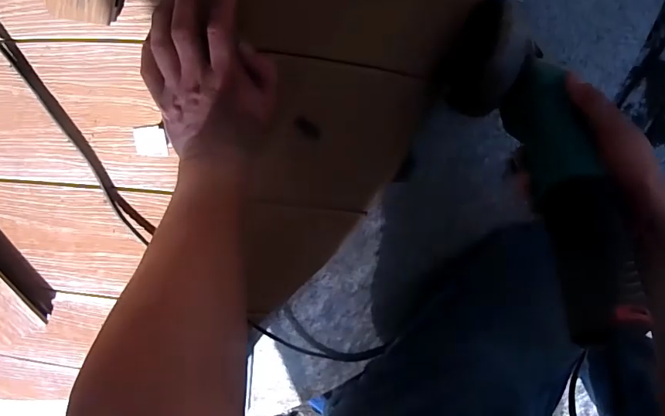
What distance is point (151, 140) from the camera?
418mm

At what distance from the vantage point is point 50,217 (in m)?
0.46

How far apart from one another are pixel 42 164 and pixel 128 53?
15.1 centimetres

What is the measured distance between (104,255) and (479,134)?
1.389 ft

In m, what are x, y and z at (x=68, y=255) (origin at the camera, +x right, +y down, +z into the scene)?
(-0.299, 0.047, 0.482)

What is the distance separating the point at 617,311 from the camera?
22.6 centimetres

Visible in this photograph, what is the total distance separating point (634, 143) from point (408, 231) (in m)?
0.29

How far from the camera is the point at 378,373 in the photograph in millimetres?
484

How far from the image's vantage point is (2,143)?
0.40 meters

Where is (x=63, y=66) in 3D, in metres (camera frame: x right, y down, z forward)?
(-0.242, -0.133, 0.372)

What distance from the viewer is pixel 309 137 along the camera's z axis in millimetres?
440

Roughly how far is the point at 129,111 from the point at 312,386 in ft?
1.57

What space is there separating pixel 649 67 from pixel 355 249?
0.47m

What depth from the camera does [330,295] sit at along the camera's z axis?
0.58 metres

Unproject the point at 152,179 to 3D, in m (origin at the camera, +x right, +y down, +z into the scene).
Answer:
(-0.175, -0.030, 0.445)

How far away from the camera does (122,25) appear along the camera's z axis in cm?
36.1

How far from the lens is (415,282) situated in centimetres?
57.9
